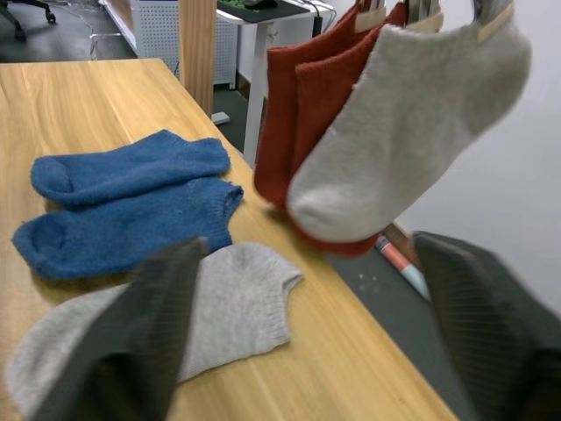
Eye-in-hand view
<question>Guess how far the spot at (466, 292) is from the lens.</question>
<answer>3.0 inches</answer>
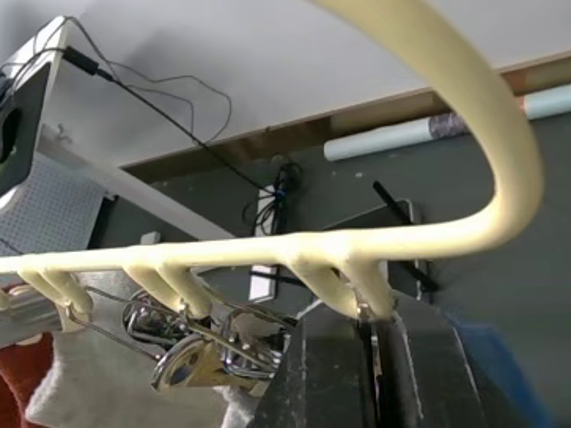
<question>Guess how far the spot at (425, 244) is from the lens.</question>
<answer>2.9 inches</answer>
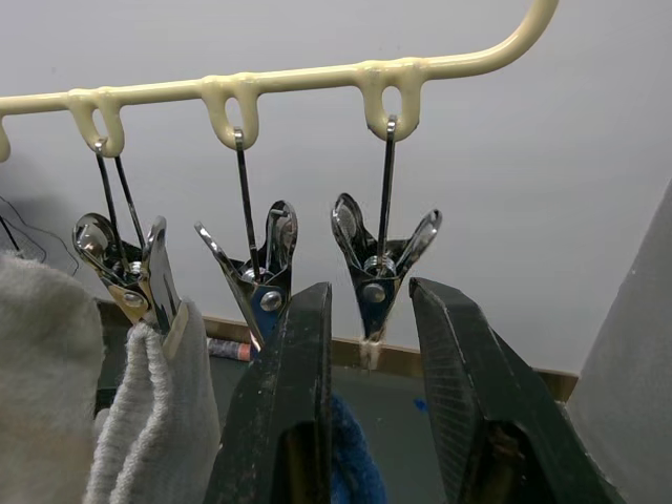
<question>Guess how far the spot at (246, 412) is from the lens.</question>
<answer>2.5 inches</answer>
